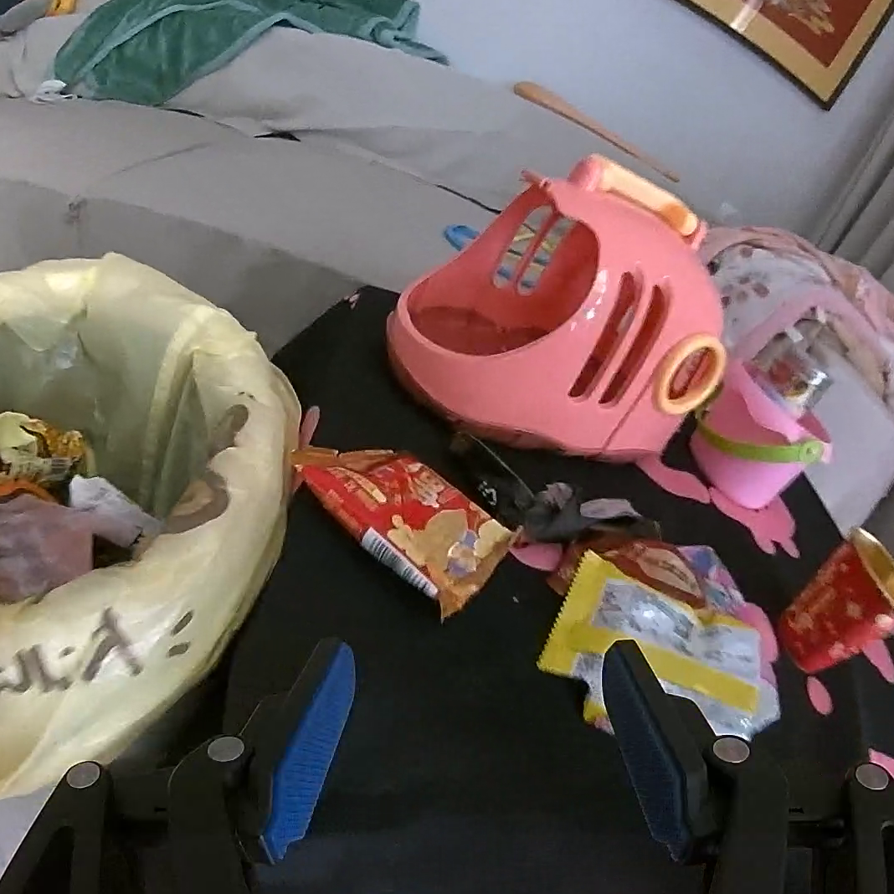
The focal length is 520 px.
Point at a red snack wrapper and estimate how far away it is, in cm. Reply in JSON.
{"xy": [401, 511], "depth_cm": 20.8}
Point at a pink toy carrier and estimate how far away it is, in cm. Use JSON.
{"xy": [573, 326], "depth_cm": 24.0}
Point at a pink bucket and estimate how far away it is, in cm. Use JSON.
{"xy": [750, 447], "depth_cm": 34.7}
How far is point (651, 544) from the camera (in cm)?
27.1
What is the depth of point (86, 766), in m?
0.062
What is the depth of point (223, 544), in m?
0.155
